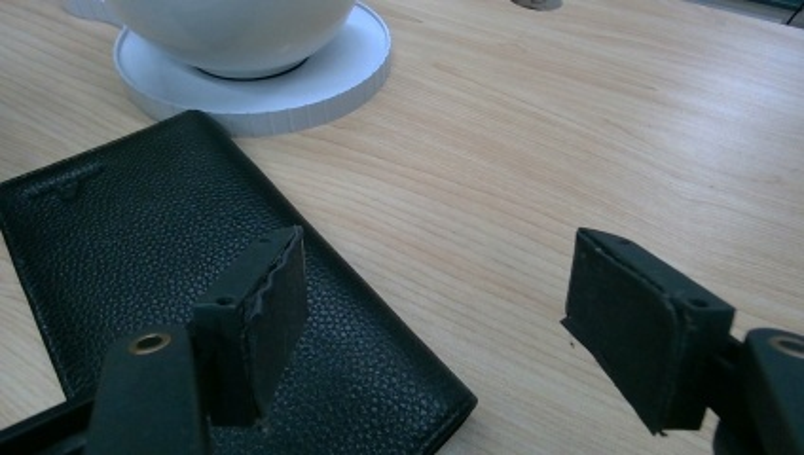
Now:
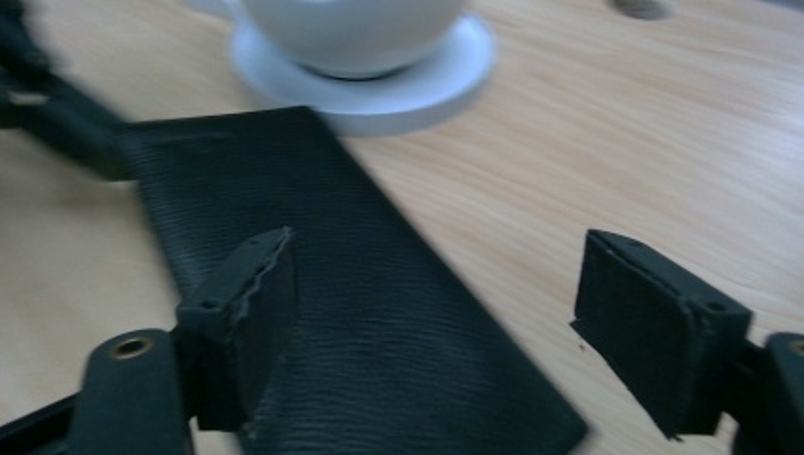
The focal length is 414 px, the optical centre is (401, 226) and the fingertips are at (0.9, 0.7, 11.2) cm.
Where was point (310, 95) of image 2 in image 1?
[202, 98]
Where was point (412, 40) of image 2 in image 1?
[304, 32]
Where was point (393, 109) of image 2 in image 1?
[289, 105]
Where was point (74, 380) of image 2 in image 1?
out of view
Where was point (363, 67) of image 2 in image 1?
[255, 65]
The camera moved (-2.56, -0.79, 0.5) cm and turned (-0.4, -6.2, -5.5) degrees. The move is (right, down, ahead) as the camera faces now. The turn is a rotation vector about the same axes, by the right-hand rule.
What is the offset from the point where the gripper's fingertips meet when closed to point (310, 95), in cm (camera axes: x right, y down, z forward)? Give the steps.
Match in image 1: (202, 98)
Lens distortion: small
Corrected for the turn = (202, 98) rotated by (0.4, 6.2, 5.5) degrees = (267, 85)
Disparity in x = 267 - 310 = -43 px
Pixels from centre = 267 - 401 = -134 px
Depth = (focal length × move right - pixels from centre × move ahead) / disparity = (414 × (-2.56) - (-134) × 0.5) / (-43) = (-1059.84 - (-67)) / (-43) = -992.84 / (-43) = 23.1 cm
Right of the camera = (x - centre x) × depth / focal length = (310 - 401) × 23.1 / 414 = -5.1 cm
Down from the camera = (y - centre y) × depth / focal length = (95 - 226) × 23.1 / 414 = -7.3 cm
Offset = (right, down, depth) - fingertips = (-5.1, -7.3, 23.1) - (0.9, 0.7, 11.2) = (-6.0, -8.0, 11.9) cm
Between the fingers? no
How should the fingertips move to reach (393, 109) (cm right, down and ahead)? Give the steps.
Match in image 1: (289, 105)
Lens distortion: small
Corrected for the turn = (289, 105) rotated by (0.4, 6.2, 5.5) degrees = (348, 97)
Disparity in x = 348 - 393 = -45 px
Pixels from centre = 348 - 401 = -53 px
Depth = (focal length × move right - pixels from centre × move ahead) / disparity = (414 × (-2.56) - (-53) × 0.5) / (-45) = (-1059.84 - (-26.5)) / (-45) = -1033.34 / (-45) = 23.0 cm
Right of the camera = (x - centre x) × depth / focal length = (393 - 401) × 23.0 / 414 = -0.4 cm
Down from the camera = (y - centre y) × depth / focal length = (109 - 226) × 23.0 / 414 = -6.5 cm
Offset = (right, down, depth) - fingertips = (-0.4, -6.5, 23.0) - (0.9, 0.7, 11.2) = (-1.3, -7.2, 11.8) cm
Between the fingers? no
